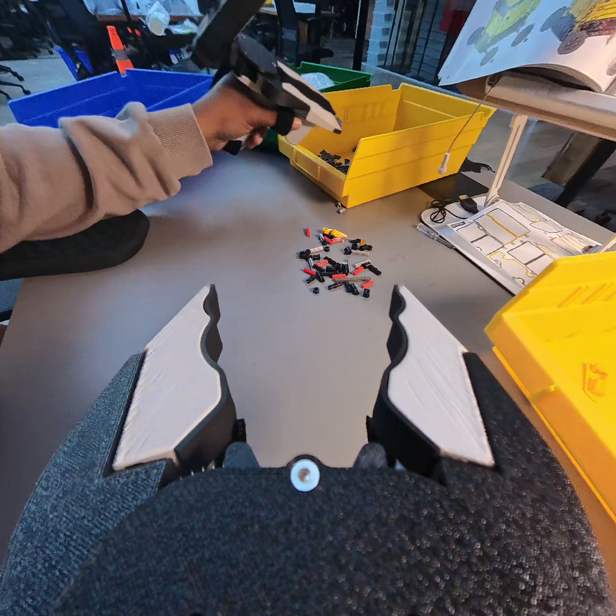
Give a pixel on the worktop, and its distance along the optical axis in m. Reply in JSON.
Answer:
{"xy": [267, 350], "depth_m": 0.246}

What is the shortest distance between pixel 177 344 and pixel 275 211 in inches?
13.83

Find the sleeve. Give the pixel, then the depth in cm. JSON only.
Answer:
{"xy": [83, 173], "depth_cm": 28.5}

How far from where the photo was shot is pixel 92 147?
10.97 inches

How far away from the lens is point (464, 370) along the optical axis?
0.263 ft

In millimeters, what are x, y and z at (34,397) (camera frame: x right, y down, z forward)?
(-225, 74, 213)

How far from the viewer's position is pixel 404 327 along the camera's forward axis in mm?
99

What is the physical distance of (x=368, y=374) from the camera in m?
0.232

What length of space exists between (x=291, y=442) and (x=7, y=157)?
1.238 feet

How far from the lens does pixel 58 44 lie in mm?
3018

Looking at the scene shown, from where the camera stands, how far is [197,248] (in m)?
0.341

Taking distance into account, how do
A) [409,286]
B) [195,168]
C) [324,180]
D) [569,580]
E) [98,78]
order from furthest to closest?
[98,78]
[324,180]
[195,168]
[409,286]
[569,580]

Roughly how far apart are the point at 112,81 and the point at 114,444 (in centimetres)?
76.0

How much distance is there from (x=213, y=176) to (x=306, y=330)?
1.241ft

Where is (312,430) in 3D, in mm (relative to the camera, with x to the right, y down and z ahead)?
(3, 95, 202)

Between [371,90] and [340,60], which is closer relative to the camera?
[371,90]

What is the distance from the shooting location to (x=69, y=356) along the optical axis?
0.237 m

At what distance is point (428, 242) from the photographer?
35.9 cm

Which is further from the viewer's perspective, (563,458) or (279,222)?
(279,222)
